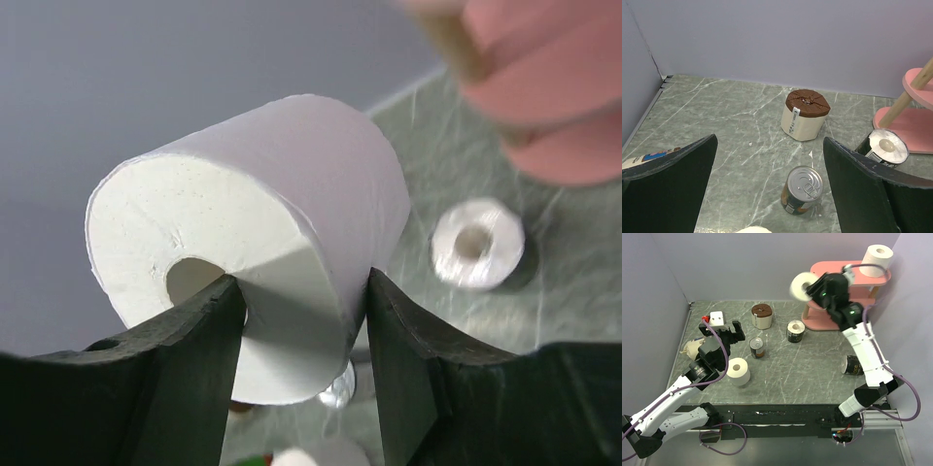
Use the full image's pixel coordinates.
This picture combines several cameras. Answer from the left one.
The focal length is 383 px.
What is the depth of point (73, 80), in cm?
50.9
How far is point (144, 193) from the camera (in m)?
0.12
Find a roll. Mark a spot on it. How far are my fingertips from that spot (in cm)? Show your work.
Where the fingertips would meet: pixel (304, 278), depth ~ 14.9 cm
Roll: pixel (282, 194), depth ~ 10.8 cm
Forward = object depth - fingertip depth = 10.8 - 14.9 = -4.1 cm
Right of the fingertips ~ -0.5 cm
Down from the fingertips ~ -2.9 cm
Distance = sqrt(forward**2 + right**2 + down**2) = sqrt((-4.1)**2 + (-0.5)**2 + (-2.9)**2) = 5.0 cm
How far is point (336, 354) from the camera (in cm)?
12.9
